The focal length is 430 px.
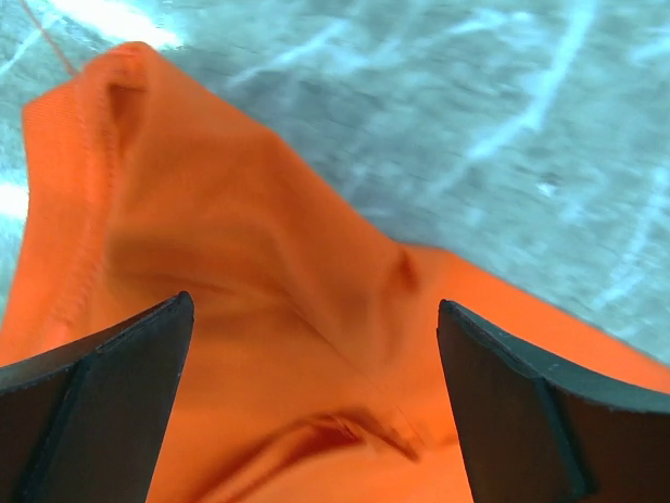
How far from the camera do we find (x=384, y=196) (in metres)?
0.202

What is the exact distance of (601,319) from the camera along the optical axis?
0.288 m

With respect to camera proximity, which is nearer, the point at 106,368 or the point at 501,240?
the point at 106,368

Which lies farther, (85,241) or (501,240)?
(501,240)

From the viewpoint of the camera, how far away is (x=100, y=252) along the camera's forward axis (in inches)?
6.47

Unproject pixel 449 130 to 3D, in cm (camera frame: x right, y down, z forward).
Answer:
(5.4, -5.7, 20.1)

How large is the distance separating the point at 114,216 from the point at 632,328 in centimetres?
33.7

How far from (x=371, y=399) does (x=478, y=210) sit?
12.0 centimetres

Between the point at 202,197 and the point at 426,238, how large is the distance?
0.367 ft

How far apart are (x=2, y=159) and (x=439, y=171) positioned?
178 mm

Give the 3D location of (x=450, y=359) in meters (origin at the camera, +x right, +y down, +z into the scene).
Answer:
(0.036, 0.034, 0.134)

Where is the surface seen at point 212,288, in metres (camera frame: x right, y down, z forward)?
(-0.055, 0.017, 0.190)

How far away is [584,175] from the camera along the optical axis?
0.781ft

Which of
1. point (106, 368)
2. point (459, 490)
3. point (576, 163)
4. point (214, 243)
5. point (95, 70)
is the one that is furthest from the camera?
point (459, 490)

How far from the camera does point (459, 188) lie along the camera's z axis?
21.4 centimetres

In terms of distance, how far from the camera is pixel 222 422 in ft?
0.704

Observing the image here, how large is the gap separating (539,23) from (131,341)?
0.704 ft

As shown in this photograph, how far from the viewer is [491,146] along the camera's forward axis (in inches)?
8.33

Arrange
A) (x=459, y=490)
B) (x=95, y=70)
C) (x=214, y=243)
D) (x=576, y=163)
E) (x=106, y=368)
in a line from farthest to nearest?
(x=459, y=490) → (x=576, y=163) → (x=214, y=243) → (x=95, y=70) → (x=106, y=368)

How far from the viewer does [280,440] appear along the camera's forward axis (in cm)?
23.1

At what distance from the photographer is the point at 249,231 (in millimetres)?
179

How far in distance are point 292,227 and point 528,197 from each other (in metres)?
0.132

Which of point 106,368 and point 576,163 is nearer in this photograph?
point 106,368
